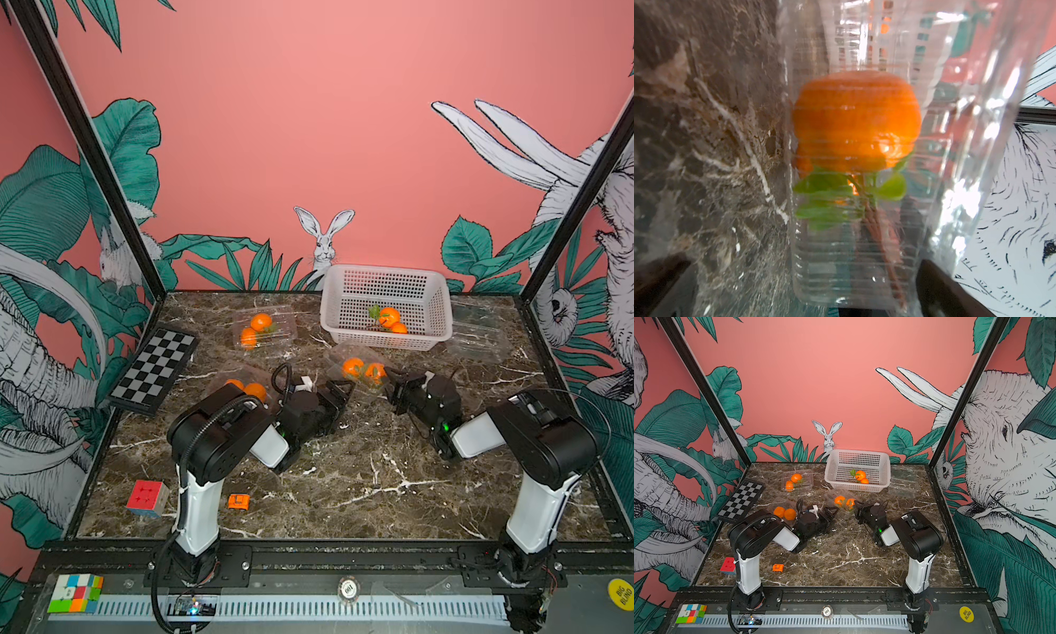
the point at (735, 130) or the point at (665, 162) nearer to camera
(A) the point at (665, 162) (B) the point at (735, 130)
(A)
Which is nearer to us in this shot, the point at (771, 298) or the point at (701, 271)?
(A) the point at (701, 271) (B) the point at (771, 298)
(A)
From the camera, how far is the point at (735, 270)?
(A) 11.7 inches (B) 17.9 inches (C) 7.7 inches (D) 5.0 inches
(D)
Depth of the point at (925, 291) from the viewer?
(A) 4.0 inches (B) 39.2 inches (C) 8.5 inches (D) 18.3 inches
(A)
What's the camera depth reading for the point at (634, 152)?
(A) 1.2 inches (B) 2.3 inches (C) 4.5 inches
(B)
